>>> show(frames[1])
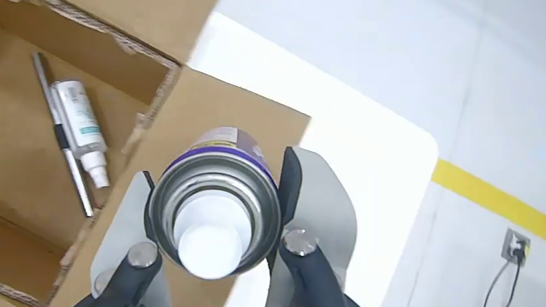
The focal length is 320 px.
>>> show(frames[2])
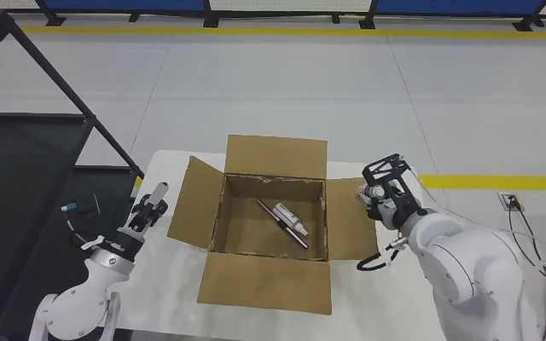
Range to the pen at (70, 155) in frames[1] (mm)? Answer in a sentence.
Its depth is about 395 mm.
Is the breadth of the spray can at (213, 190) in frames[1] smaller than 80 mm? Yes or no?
yes
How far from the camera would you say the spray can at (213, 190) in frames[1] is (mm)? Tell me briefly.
Approximately 96 mm.
